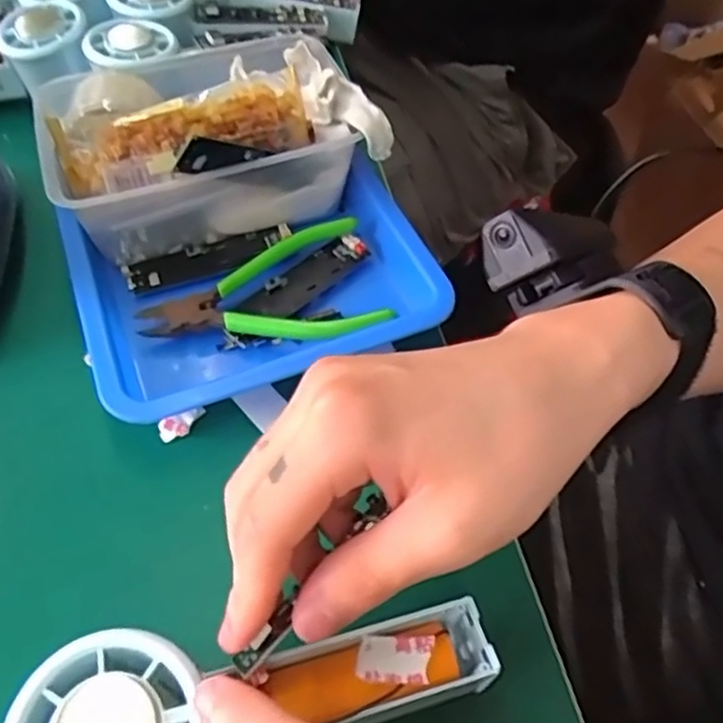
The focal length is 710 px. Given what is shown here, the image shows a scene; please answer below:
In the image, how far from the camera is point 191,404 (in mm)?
308

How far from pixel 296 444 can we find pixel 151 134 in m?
0.20

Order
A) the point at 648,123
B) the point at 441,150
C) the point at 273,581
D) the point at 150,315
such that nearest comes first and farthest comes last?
the point at 273,581
the point at 150,315
the point at 441,150
the point at 648,123

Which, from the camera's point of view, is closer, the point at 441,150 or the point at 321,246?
the point at 321,246

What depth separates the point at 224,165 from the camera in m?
0.33

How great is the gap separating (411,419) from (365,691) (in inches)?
3.85

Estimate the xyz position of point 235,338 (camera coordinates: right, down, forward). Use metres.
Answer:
(-0.062, -0.012, 0.347)

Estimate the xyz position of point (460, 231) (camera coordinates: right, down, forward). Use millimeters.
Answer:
(103, -136, 732)

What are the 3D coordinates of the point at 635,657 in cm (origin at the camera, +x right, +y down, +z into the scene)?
(12.1, 13.0, 33.4)

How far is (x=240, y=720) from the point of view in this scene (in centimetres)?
19.7

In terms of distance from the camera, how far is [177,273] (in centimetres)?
37.4

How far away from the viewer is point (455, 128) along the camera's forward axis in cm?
73.0

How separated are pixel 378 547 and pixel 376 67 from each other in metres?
0.60

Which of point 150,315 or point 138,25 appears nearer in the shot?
point 150,315

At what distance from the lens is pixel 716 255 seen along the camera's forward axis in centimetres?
30.6

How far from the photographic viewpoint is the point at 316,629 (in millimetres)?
223

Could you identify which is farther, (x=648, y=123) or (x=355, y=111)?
(x=648, y=123)

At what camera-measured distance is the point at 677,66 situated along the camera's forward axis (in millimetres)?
1073

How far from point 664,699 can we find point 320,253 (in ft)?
0.85

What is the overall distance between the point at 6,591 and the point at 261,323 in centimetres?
18.7

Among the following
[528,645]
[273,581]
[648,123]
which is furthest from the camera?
[648,123]

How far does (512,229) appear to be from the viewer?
0.927 ft
